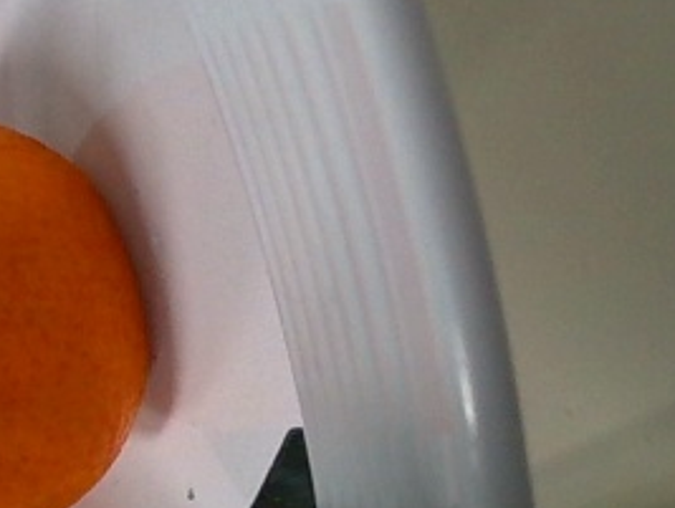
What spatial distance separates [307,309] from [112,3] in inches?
3.50

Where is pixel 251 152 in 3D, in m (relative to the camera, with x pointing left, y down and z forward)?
(0.006, -0.007, 0.067)

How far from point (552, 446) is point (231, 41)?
13.3cm

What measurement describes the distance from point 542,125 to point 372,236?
0.108 meters

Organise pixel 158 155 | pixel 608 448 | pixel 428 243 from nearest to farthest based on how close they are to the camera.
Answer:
pixel 428 243 < pixel 158 155 < pixel 608 448

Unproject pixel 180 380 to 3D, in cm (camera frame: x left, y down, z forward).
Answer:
(2.5, 2.0, 15.9)

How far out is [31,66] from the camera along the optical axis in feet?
0.549

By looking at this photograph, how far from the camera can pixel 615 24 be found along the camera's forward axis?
142 millimetres

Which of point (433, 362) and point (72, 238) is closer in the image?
point (433, 362)

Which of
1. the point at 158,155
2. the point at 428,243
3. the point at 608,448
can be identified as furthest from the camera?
the point at 608,448

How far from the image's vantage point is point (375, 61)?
0.176 ft

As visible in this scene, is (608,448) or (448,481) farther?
(608,448)

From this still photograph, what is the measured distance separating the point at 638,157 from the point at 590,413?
1.82 inches

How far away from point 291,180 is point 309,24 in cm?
1.1

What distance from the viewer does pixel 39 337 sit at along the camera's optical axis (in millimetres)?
140

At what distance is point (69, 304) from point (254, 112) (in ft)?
0.289

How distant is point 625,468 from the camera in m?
0.167

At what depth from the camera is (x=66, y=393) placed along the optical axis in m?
0.143

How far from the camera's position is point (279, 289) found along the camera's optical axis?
0.070 m

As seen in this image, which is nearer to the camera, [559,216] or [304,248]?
[304,248]

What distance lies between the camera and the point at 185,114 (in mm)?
136

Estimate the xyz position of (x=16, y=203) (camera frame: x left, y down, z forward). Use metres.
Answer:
(0.048, -0.008, 0.146)

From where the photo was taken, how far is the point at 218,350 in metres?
0.148
